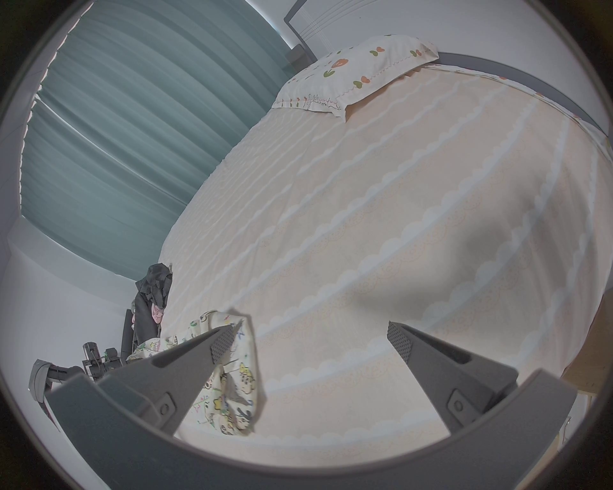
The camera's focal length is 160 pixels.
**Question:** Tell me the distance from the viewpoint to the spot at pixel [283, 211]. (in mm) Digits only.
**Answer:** 297

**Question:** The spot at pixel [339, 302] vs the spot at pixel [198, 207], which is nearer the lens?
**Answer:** spot at pixel [339, 302]

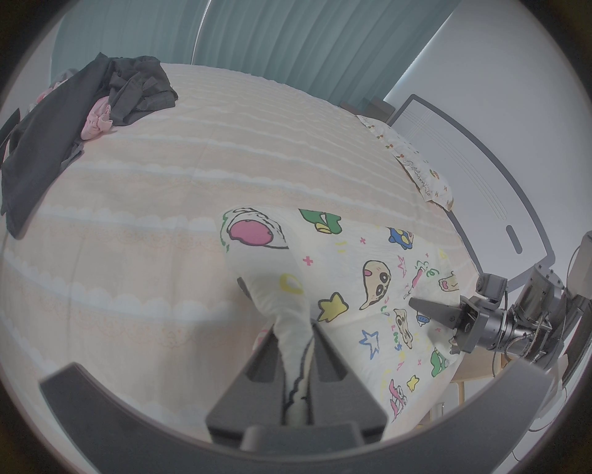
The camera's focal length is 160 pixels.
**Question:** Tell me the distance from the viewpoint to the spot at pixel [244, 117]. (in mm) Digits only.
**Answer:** 292

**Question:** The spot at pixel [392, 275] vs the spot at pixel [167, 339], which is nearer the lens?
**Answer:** spot at pixel [167, 339]

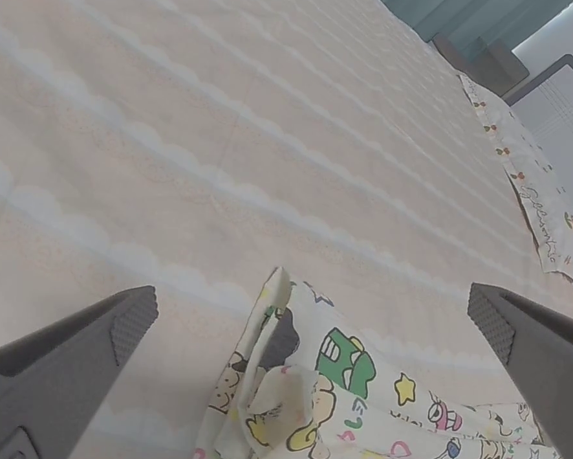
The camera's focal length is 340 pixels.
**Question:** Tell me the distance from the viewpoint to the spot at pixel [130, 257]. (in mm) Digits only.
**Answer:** 175

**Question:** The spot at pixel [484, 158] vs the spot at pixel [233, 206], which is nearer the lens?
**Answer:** spot at pixel [233, 206]

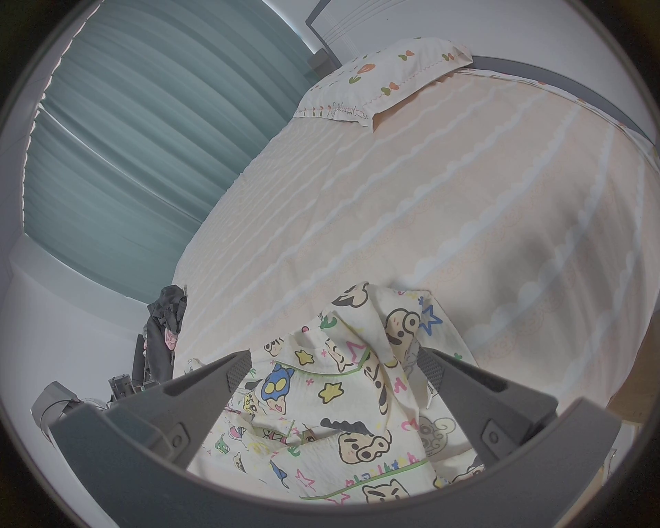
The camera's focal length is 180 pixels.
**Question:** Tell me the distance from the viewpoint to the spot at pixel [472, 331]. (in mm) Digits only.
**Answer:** 113

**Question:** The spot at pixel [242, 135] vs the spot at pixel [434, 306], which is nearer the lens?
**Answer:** spot at pixel [434, 306]

